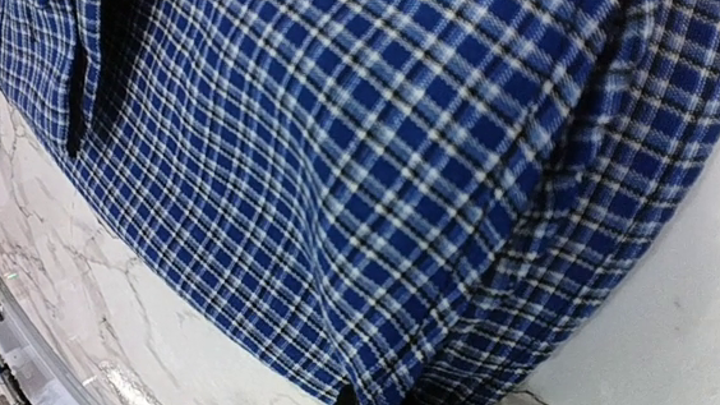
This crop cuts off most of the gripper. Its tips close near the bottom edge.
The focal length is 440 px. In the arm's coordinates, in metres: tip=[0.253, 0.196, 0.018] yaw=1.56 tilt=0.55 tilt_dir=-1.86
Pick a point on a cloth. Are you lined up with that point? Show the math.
Cloth: pixel (396, 115)
Where the gripper would land: (379, 379)
Gap right in the image ≈ 0.008 m
Gap up in the image ≈ 0.066 m
Image right, in the arm's axes = (cos(yaw), sin(yaw)) = (cos(1.56), sin(1.56)) = (0.011, 1.000)
Image up, in the arm's axes = (-sin(yaw), cos(yaw)) = (-1.000, 0.011)
Move = gap right × image right + gap up × image up = 0.008 × (0.011, 1.000) + 0.066 × (-1.000, 0.011) = (-0.066, 0.009) m
New position = tip + move = (0.253, 0.196) + (-0.066, 0.009) = (0.187, 0.205) m
Distance to move = √((-0.066)² + 0.009²) = 0.067 m
Lined up (within 0.02 m)? 0.067 ≥ 0.02, so no
